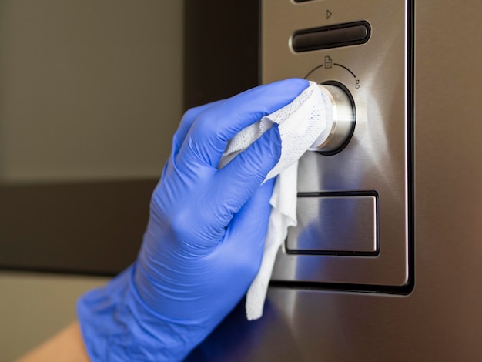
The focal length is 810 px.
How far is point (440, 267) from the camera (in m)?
0.508
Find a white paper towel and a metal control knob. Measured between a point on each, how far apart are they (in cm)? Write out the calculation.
White paper towel: at (284, 192), depth ~ 55.1 cm
Metal control knob: at (336, 119), depth ~ 52.6 cm
Offset across the image ~ 5.7 cm
Depth offset = 55.1 - 52.6 = 2.5 cm
Total distance = sqrt(offset across the image**2 + depth offset**2) = sqrt(5.7**2 + 2.5**2) = 6.2 cm
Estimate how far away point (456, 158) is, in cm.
50.5
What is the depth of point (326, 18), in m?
0.548
